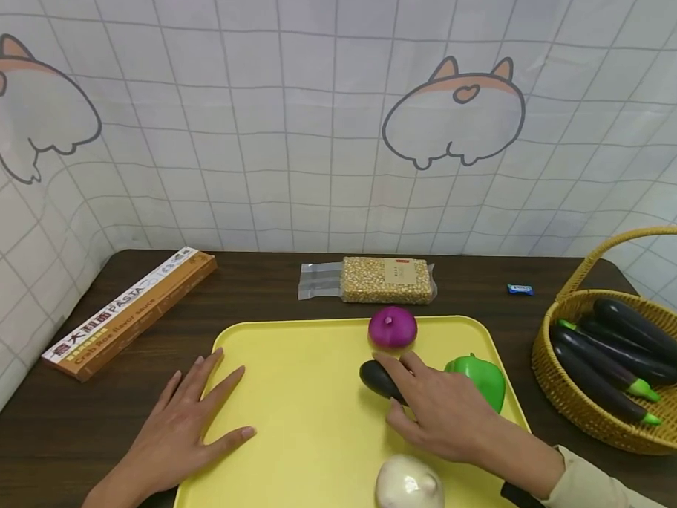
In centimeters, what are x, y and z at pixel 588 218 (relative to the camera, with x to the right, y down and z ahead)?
(46.7, -7.3, 66.8)

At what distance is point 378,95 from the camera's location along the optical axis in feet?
1.641

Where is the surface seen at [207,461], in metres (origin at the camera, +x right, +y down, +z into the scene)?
(-0.151, 0.267, 0.436)

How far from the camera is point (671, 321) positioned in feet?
1.770

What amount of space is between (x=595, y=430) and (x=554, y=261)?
1.194ft

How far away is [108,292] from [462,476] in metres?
0.616

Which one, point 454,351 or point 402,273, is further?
point 402,273

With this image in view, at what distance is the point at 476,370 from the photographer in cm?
47.7

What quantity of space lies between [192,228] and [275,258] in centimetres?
16.5

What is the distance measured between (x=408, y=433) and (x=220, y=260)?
50.6 centimetres

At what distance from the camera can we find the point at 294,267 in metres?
0.722

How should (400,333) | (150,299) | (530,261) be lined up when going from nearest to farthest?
(400,333), (150,299), (530,261)

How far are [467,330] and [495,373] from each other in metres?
0.115

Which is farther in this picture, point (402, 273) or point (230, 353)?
point (402, 273)

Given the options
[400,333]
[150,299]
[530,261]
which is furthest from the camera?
[530,261]

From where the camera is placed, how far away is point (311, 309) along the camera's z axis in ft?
2.102

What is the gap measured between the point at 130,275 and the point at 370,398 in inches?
19.05

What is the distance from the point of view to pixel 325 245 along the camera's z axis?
73.9 cm

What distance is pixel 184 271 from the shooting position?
2.168 ft

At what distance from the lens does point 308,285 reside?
666 mm

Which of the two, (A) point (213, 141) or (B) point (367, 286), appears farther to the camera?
(B) point (367, 286)

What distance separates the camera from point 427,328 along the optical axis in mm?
593

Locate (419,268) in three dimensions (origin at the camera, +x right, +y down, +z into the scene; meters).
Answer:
(0.149, 0.030, 0.669)
